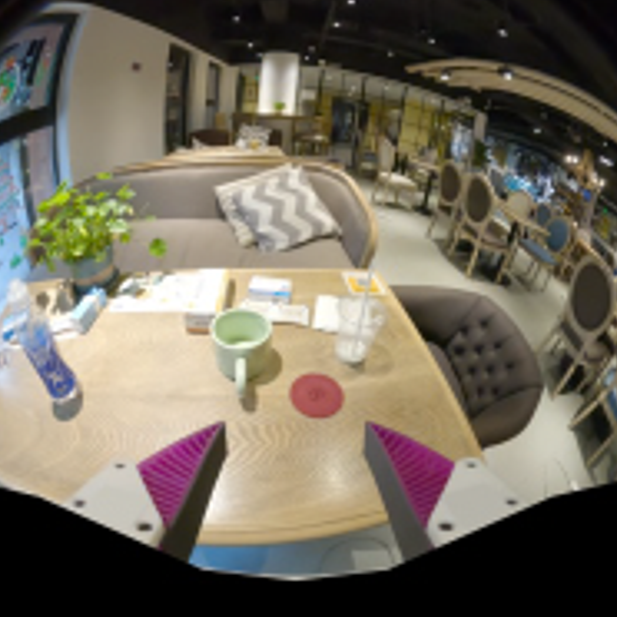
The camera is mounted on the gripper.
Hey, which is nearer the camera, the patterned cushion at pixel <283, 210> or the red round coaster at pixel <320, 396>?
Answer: The closer one is the red round coaster.
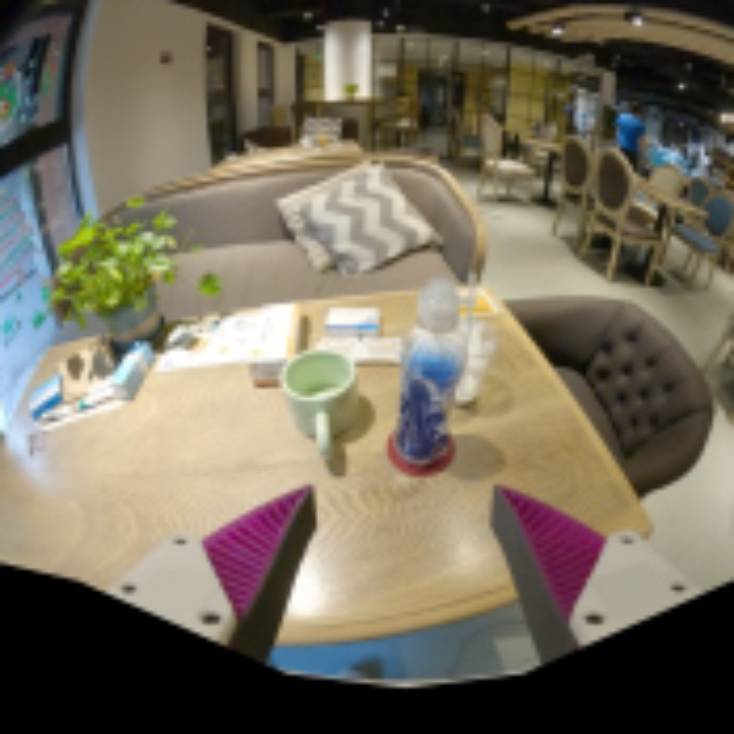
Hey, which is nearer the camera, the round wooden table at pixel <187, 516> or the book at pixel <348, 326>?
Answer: The closer one is the round wooden table.
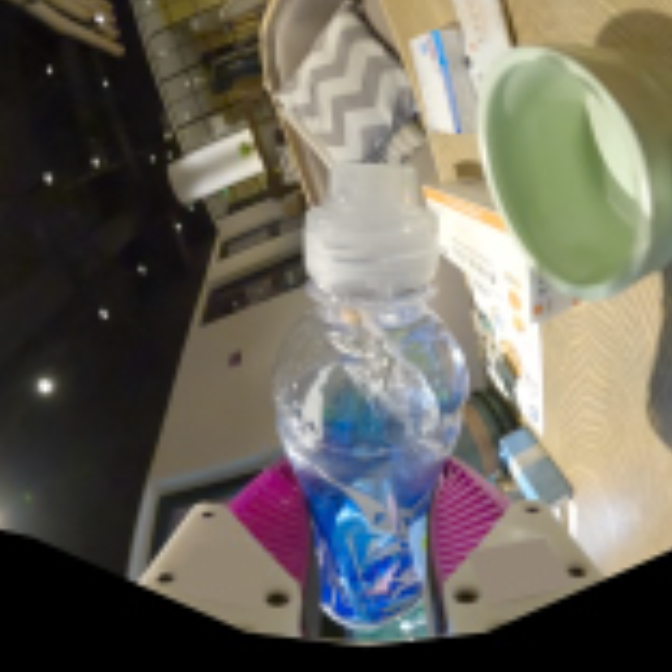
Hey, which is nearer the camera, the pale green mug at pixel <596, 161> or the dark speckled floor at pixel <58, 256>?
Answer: The closer one is the pale green mug.
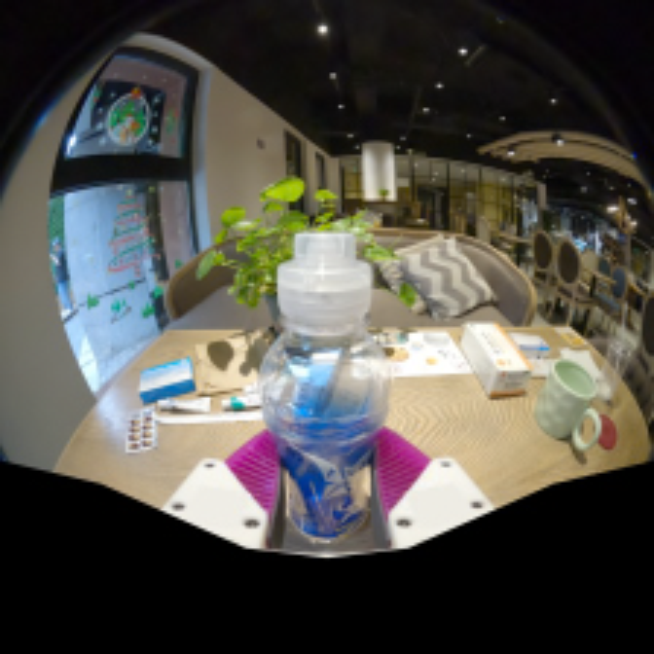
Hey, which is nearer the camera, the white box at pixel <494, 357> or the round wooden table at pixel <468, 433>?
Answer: The closer one is the round wooden table.
